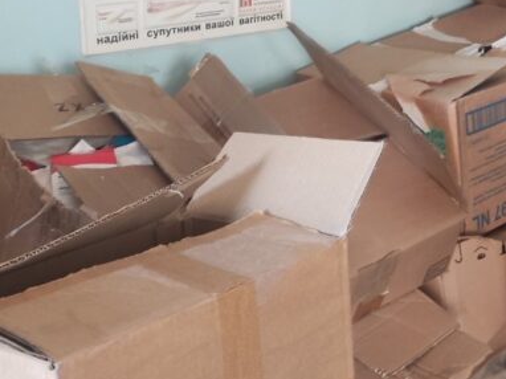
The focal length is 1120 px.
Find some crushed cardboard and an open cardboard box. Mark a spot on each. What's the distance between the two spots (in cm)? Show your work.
Crushed cardboard: at (405, 378), depth: about 194.1 cm
Open cardboard box: at (386, 207), depth: about 205.4 cm
Gap across the image: about 28.0 cm
Depth gap = 205.4 - 194.1 = 11.3 cm
Distance = sqrt(gap across the image^2 + depth gap^2) = sqrt(28.0^2 + 11.3^2) = 30.2 cm
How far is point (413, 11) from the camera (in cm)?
283.2
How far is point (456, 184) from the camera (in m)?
2.136
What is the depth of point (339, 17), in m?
2.643
